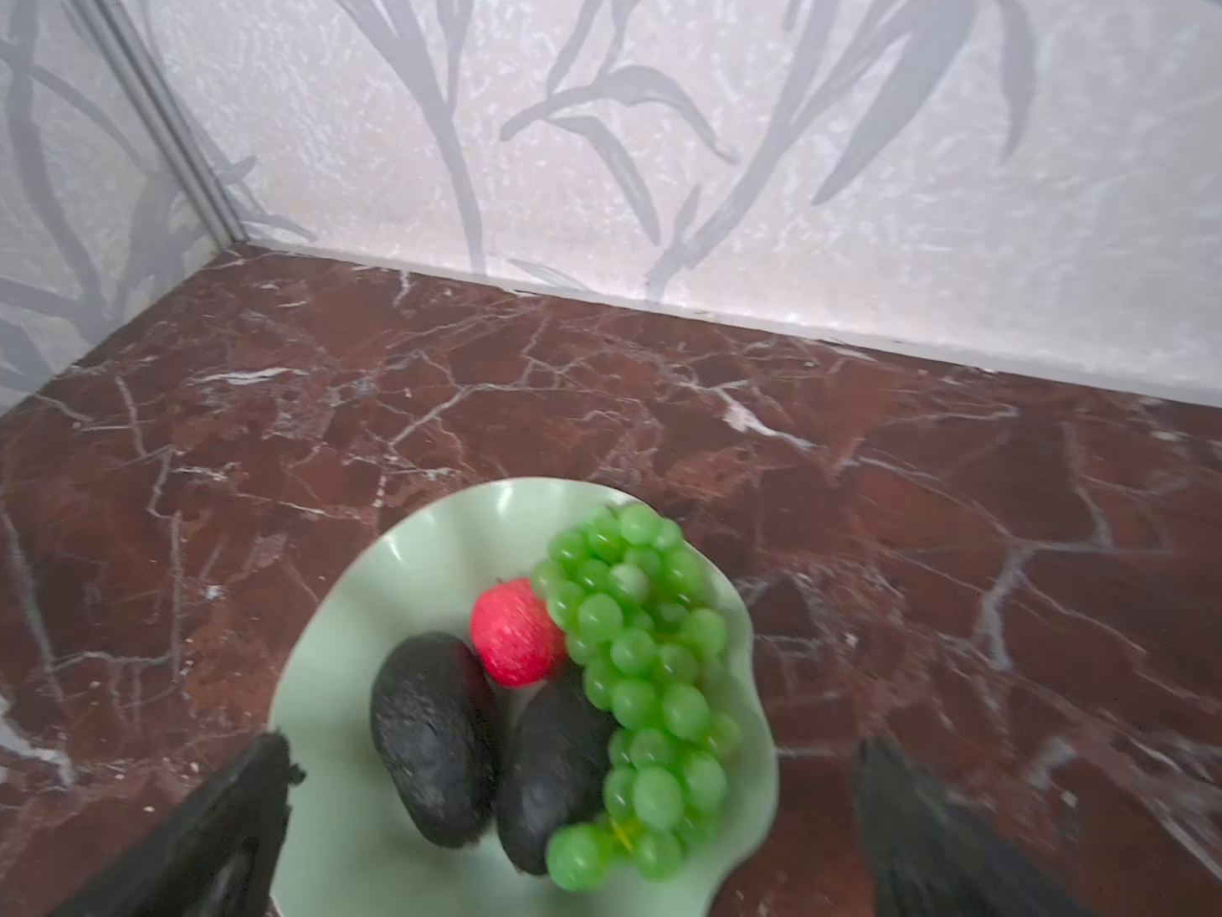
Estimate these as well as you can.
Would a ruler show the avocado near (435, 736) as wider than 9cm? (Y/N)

N

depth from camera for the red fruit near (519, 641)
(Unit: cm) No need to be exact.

28cm.

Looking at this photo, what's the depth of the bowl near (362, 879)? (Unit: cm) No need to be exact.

Somewhere near 24cm.

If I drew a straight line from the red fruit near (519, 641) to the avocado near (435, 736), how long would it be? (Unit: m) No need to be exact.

They're about 0.05m apart.

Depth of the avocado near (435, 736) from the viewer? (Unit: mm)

About 256mm from the camera.

